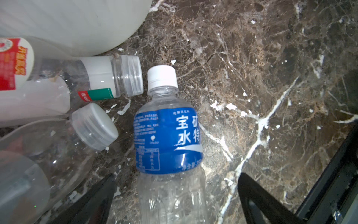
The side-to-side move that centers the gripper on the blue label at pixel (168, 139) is 4 mm left.
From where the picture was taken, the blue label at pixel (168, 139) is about 95 mm away.
